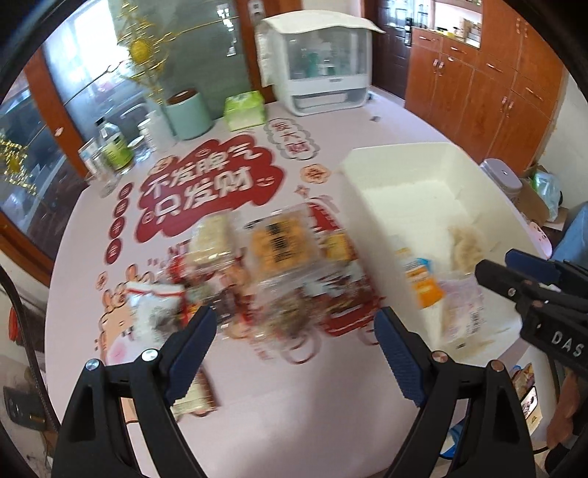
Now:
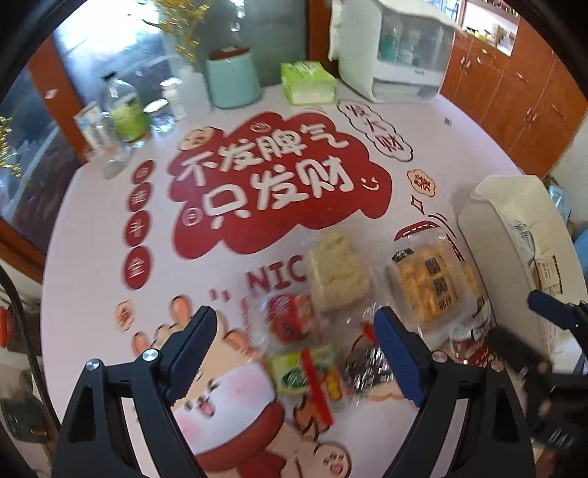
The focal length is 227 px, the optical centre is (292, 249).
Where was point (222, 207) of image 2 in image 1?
[165, 210]
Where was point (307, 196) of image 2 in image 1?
[216, 196]
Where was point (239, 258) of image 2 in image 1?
[167, 239]
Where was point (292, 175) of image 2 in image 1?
[211, 184]
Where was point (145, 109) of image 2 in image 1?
[129, 145]
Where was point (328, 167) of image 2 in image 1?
[237, 175]
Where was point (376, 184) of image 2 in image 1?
[269, 181]
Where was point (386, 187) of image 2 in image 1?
[277, 182]
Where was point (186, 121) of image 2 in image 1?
[158, 152]
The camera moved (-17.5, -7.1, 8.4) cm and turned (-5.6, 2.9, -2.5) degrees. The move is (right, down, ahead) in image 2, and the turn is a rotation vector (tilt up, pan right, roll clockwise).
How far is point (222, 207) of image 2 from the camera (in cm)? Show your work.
Match in image 1: (165, 210)
Lens distortion: too large to triangulate
Depth ~ 28.9 cm
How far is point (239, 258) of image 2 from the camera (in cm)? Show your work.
Match in image 1: (167, 239)
Lens distortion: too large to triangulate
Depth ~ 25.6 cm
